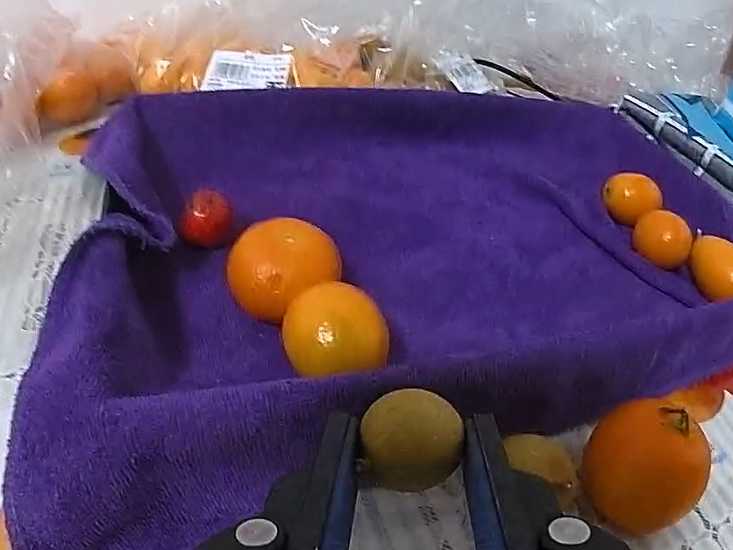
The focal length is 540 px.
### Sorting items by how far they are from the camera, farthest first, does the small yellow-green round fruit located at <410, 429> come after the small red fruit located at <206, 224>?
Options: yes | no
yes

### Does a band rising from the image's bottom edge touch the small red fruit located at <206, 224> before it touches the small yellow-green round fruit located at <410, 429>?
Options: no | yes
no

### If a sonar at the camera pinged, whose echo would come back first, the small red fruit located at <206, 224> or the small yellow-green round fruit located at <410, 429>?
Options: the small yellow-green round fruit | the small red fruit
the small yellow-green round fruit

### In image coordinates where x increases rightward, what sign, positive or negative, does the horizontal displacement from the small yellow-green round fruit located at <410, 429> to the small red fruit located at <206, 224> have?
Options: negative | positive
negative

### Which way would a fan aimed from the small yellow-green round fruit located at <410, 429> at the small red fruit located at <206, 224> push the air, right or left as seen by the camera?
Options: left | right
left

